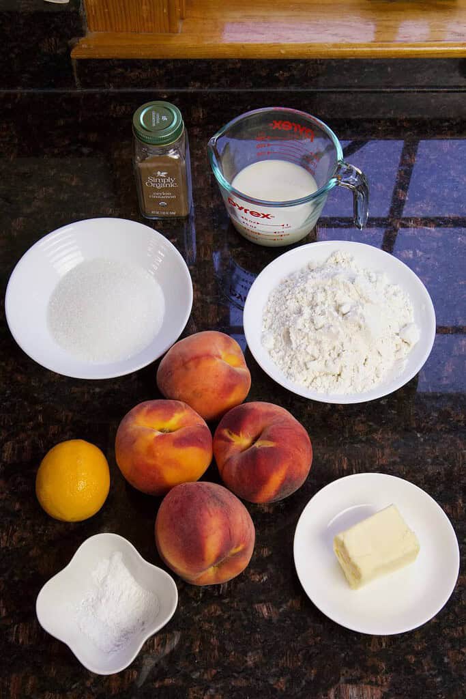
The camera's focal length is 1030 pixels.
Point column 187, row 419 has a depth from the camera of 73.4 cm.
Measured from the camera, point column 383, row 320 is 79.0 cm away.
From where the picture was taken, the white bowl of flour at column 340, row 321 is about 78.3 cm away.
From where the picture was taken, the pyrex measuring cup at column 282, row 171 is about 85.5 cm away.
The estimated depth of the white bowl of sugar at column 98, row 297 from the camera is 81.9 cm.
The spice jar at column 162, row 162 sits 81.6 cm from the camera.
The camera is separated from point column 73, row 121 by 93.2 cm.
